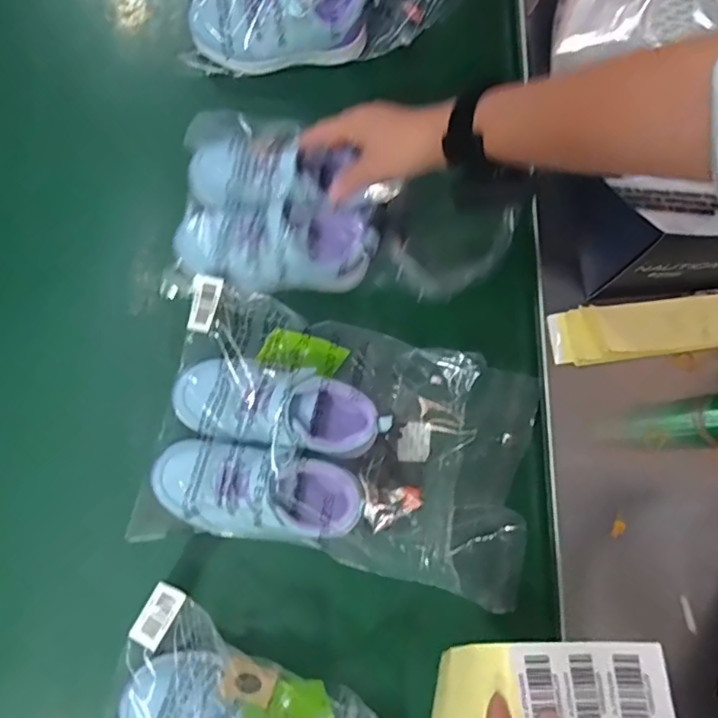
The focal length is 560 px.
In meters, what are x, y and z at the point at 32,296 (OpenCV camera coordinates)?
(-0.324, -0.062, 0.550)

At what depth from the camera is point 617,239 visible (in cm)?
50.4

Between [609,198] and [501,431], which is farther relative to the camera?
[501,431]

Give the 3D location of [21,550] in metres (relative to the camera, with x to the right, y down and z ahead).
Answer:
(-0.310, 0.176, 0.516)

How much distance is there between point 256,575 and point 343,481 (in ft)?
0.41

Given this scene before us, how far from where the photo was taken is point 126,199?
0.57 meters

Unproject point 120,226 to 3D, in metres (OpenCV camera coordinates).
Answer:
(-0.245, -0.136, 0.571)

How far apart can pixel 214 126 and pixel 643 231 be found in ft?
1.32

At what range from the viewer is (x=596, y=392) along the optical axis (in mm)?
755

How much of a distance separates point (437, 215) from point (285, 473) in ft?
0.93

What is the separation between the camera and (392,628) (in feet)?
1.73

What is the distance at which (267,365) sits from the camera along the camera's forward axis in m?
0.50

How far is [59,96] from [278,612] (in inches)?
21.72

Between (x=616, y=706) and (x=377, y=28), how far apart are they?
24.49 inches

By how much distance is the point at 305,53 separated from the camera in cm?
59.7

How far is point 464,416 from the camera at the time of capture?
0.55 metres

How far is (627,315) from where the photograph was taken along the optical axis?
55.5cm

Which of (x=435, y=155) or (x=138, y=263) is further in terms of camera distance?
(x=138, y=263)

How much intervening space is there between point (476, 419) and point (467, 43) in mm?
426

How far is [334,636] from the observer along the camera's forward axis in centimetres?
52.4

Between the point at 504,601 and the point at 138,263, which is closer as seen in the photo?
the point at 504,601
